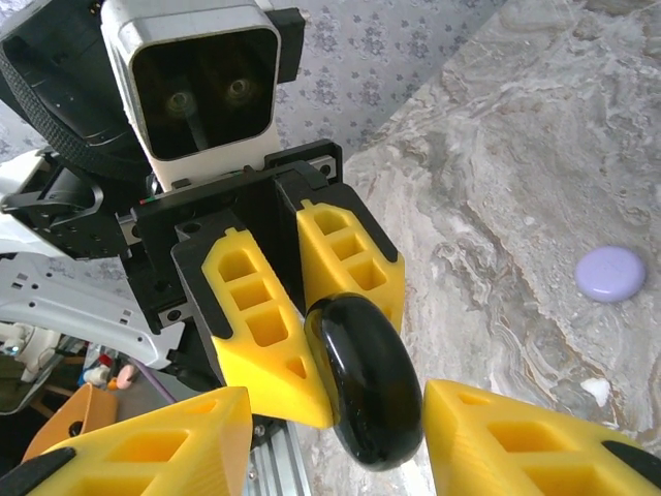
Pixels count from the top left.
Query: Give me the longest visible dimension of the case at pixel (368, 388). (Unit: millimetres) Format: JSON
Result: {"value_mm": 45}
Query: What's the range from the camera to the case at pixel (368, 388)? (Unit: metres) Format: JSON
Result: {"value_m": 0.096}
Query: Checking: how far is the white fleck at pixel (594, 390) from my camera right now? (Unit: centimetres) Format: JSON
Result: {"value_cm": 31.5}
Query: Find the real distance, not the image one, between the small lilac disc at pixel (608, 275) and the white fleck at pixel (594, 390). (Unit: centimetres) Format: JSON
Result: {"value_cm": 9.3}
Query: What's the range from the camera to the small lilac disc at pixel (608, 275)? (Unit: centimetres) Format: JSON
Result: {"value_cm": 33.0}
